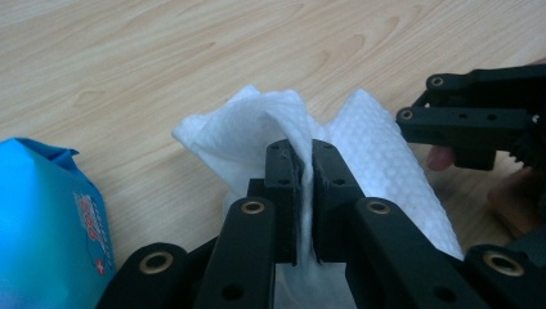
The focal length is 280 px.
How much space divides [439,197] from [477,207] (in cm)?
2.4

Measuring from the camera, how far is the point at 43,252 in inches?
3.66

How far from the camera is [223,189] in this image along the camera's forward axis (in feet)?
0.556

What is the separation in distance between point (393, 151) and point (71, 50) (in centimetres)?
24.4

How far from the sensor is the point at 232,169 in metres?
0.138

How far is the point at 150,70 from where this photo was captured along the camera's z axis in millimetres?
210

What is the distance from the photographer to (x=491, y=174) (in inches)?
7.47

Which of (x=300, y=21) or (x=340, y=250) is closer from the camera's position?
(x=340, y=250)

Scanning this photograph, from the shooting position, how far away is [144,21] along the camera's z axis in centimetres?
23.6

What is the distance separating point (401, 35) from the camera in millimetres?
253

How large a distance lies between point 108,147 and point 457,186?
0.749 feet

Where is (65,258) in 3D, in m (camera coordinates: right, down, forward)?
(-0.073, 0.036, 0.097)

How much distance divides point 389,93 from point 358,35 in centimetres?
6.7

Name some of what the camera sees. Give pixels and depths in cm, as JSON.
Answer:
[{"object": "white dimpled paper wipe", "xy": [380, 155], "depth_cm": 9.3}, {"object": "pale wooden table", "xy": [161, 58], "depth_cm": 21.7}]

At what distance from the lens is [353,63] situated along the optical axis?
231mm

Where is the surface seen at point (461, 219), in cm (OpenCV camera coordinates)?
(11.7, 4.0, 17.2)

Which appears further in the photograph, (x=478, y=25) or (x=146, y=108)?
(x=478, y=25)

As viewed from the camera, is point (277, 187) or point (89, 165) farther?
point (89, 165)
